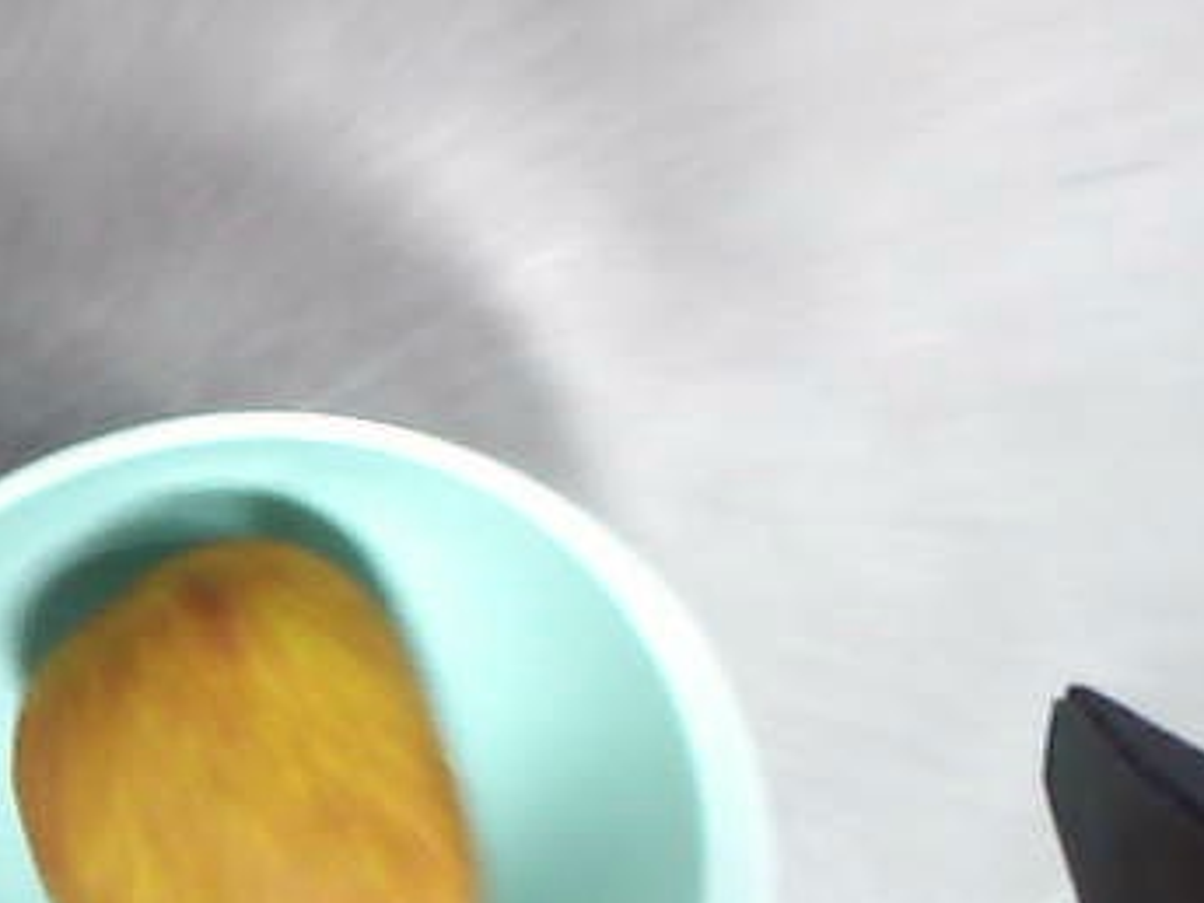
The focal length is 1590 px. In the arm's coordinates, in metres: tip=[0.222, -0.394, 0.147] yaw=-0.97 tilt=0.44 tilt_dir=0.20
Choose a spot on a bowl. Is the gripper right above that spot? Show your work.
Bowl: pixel (705, 743)
Where the gripper would land: (349, 606)
Offset right in the image ≈ 0.047 m
Offset up in the image ≈ -0.018 m
Image right, in the arm's axes = (cos(yaw), sin(yaw)) = (cos(-0.97), sin(-0.97)) = (0.565, -0.825)
Image up, in the arm's axes = (-sin(yaw), cos(yaw)) = (0.825, 0.565)
Move = offset right × image right + offset up × image up = 0.047 × (0.565, -0.825) + (-0.018) × (0.825, 0.565) = (0.012, -0.049) m
Goal = tip + move = (0.222, -0.394) + (0.012, -0.049) = (0.234, -0.443) m
Length of the move = √(0.012² + (-0.049)²) = 0.050 m
Lined up (within 0.02 m)? 0.050 ≥ 0.02, so no
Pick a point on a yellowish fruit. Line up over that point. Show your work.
Yellowish fruit: pixel (250, 817)
Where the gripper would land: (349, 606)
Offset right in the image ≈ -0.014 m
Offset up in the image ≈ -0.026 m
Image right, in the arm's axes = (cos(yaw), sin(yaw)) = (cos(-0.97), sin(-0.97)) = (0.565, -0.825)
Image up, in the arm's axes = (-sin(yaw), cos(yaw)) = (0.825, 0.565)
Move = offset right × image right + offset up × image up = -0.014 × (0.565, -0.825) + (-0.026) × (0.825, 0.565) = (-0.029, -0.003) m
Goal = tip + move = (0.222, -0.394) + (-0.029, -0.003) = (0.193, -0.397) m
Length of the move = √((-0.029)² + (-0.003)²) = 0.029 m
Lined up before the move (within 0.02 m)? 0.029 ≥ 0.02, so no
